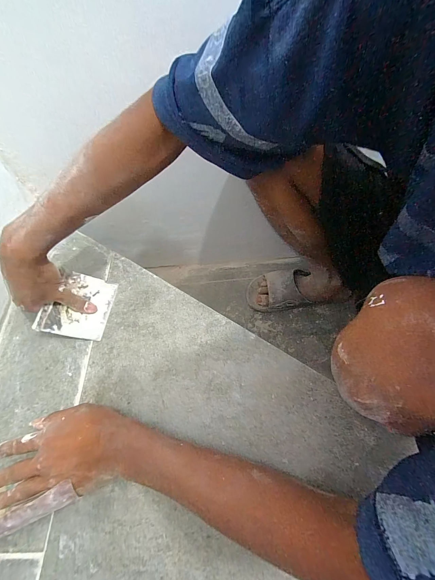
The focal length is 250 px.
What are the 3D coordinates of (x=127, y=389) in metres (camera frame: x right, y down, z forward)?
(-0.121, 0.133, 0.331)

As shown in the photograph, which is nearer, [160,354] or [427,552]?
[427,552]

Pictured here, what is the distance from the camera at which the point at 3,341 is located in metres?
0.375

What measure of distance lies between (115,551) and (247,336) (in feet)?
0.888

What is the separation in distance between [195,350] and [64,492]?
201 mm

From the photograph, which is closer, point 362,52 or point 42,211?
point 362,52

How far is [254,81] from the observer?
20.3 cm

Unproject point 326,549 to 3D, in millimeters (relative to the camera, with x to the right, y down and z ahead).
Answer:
(88, 209, 199)

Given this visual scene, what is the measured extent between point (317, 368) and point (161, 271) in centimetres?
46.6

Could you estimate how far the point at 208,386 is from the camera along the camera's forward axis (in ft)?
1.080

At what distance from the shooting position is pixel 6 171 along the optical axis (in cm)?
42.3

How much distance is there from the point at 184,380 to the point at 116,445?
0.337 ft

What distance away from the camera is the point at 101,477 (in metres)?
0.262

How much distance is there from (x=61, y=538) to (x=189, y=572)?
0.140m

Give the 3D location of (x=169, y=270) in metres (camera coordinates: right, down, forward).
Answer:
(-0.137, -0.055, 0.701)

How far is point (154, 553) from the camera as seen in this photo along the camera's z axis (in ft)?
0.826

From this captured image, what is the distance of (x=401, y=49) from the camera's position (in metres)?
0.183

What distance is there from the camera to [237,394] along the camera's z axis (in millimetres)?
324

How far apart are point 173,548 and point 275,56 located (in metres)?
0.456

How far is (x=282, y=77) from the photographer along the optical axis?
0.201 m

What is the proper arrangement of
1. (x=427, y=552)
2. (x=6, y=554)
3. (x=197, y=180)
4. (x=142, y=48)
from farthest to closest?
(x=197, y=180), (x=142, y=48), (x=6, y=554), (x=427, y=552)

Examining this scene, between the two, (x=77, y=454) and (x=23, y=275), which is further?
(x=23, y=275)

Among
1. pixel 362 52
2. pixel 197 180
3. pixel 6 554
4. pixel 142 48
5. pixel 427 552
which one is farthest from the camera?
pixel 197 180
